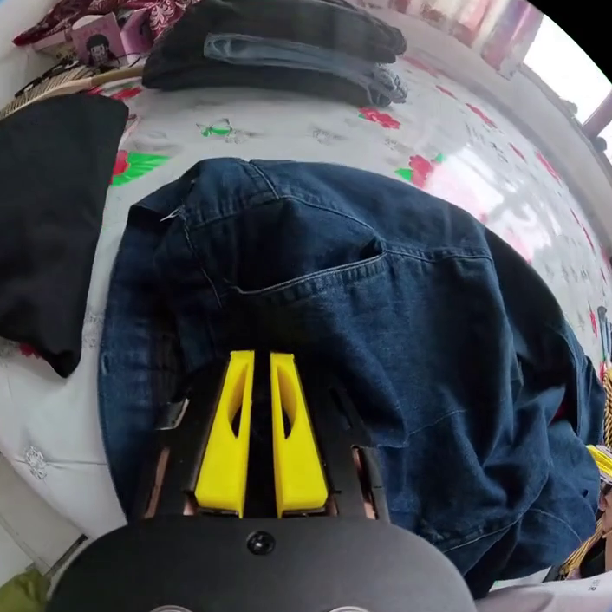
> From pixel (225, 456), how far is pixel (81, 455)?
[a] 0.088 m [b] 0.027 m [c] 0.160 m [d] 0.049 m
[c]
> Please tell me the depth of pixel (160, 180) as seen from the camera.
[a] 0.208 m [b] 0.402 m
[a]
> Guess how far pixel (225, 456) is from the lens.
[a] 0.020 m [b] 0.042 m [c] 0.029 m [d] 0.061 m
[d]
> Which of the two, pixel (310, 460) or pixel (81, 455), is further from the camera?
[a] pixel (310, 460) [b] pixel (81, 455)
[b]
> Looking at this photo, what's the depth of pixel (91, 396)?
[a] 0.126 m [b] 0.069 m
[a]
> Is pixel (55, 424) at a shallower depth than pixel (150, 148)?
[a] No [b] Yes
[b]
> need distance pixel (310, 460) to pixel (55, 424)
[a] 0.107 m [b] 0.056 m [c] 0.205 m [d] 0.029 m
[c]
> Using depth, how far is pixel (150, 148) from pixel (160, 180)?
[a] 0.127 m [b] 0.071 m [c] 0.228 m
[b]
